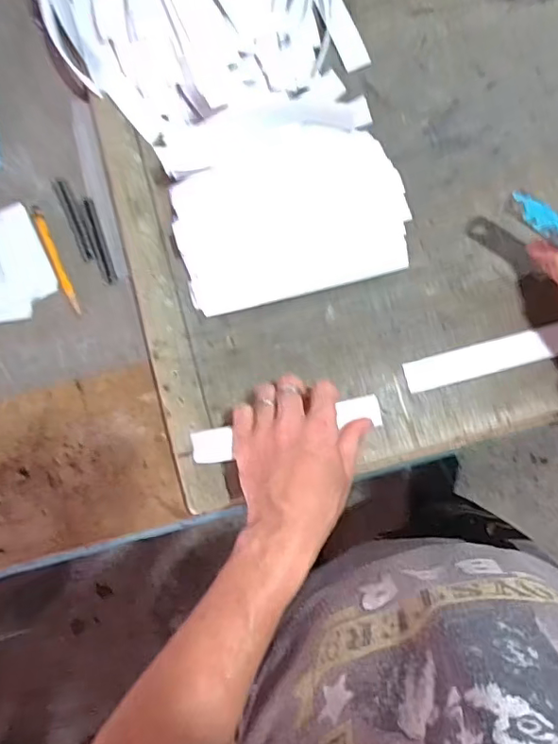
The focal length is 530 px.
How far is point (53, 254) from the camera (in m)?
0.53
